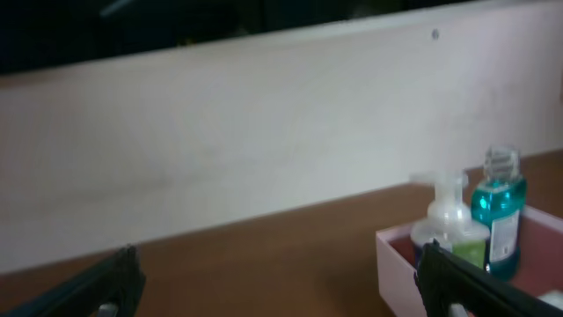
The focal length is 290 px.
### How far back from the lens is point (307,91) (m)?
0.608

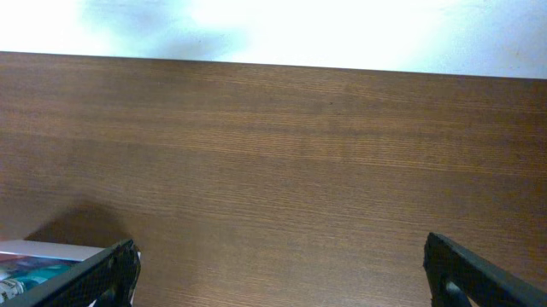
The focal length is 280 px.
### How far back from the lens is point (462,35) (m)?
0.334

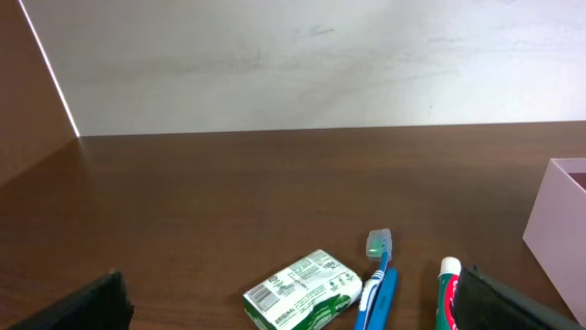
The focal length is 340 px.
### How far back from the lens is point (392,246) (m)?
0.346

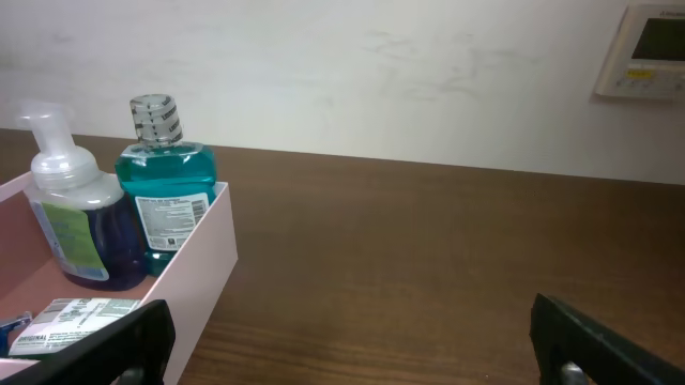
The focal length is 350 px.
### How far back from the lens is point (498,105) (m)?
0.566

